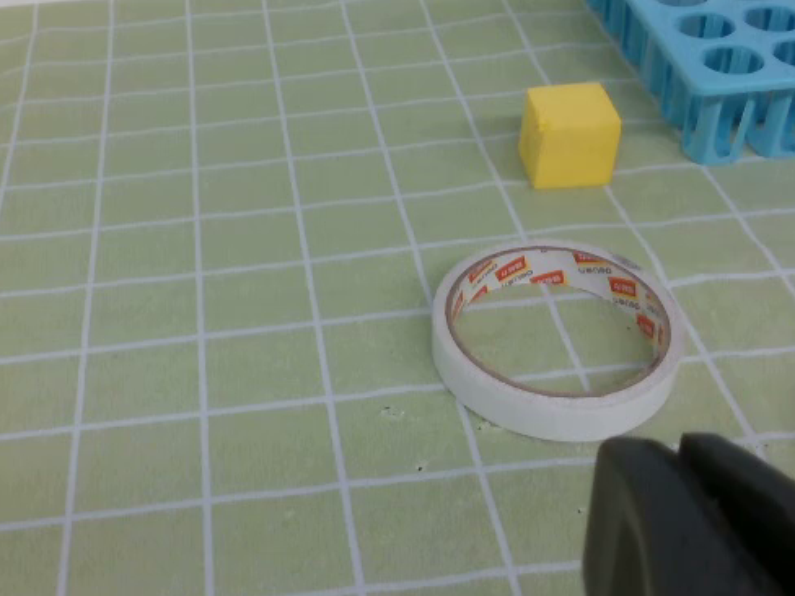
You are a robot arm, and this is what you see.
I'd like to know which is nearer the camera: the tape roll or the yellow cube.
the tape roll
Can I get the width of the yellow cube?
~49 millimetres
How far is the yellow cube at (570, 121) to the tape roll at (531, 411)?
~169 millimetres
Tell me if the tape roll would slide into a 60 millimetres opening without touching the sides.
no
